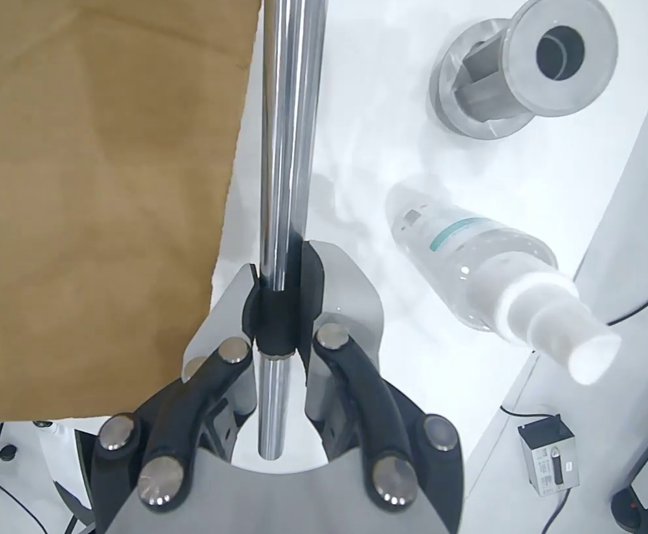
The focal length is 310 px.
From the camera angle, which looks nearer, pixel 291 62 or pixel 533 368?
pixel 291 62

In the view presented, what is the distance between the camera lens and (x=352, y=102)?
0.582ft

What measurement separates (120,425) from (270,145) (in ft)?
0.266

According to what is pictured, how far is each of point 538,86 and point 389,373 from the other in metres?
0.202

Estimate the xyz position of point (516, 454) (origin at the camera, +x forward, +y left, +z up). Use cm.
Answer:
(103.2, -59.7, -58.9)

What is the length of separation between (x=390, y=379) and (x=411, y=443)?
0.621 feet

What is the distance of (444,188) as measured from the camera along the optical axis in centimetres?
19.6

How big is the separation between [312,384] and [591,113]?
217mm

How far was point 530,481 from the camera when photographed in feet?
3.412

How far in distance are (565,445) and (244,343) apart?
1209mm

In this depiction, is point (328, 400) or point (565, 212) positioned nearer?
point (328, 400)

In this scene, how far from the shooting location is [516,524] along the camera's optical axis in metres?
1.148

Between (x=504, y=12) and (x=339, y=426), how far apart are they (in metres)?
0.213

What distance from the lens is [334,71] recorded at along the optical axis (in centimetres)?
17.1

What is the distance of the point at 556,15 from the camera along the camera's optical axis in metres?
0.107

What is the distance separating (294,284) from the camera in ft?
0.379

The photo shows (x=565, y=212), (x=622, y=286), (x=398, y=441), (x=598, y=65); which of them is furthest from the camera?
(x=622, y=286)

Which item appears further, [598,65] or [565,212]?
[565,212]

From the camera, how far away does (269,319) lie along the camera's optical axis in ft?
0.389

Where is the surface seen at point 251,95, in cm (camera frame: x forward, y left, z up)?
(17.6, 4.3, 9.9)

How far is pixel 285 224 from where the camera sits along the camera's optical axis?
0.103m

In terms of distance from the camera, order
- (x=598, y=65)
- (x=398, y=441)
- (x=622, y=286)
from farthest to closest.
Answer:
(x=622, y=286) → (x=598, y=65) → (x=398, y=441)

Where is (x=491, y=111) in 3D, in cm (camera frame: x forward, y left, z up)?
(14.4, -7.6, 7.0)
